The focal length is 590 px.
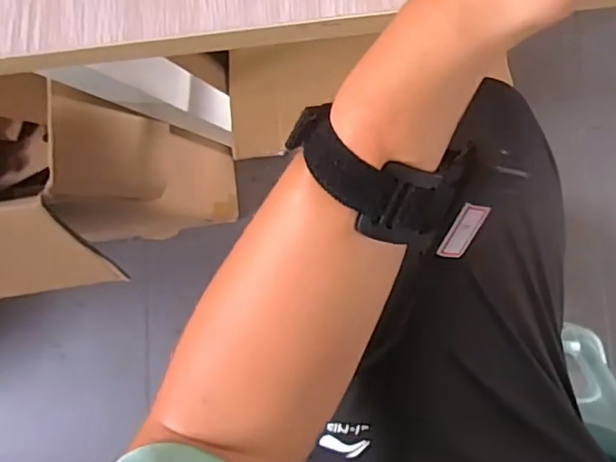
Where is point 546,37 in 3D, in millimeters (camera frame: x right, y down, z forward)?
(391, -315, 880)

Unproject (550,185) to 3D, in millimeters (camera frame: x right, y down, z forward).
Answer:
(186, -35, 420)

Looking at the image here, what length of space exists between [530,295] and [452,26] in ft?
0.811

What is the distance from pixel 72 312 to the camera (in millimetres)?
1192

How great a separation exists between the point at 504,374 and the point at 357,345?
13.5cm

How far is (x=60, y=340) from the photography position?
47.83 inches

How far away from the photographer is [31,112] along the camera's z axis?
2.256 feet

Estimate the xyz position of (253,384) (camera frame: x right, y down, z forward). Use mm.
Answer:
(-22, 69, 285)

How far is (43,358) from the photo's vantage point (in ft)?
4.048

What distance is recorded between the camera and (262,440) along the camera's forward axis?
294 millimetres

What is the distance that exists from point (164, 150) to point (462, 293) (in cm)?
47.6

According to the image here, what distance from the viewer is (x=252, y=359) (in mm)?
281

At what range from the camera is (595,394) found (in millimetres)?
623

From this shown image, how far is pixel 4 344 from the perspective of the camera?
121.7cm

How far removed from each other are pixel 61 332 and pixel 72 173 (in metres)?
0.665

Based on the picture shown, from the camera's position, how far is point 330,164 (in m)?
0.240
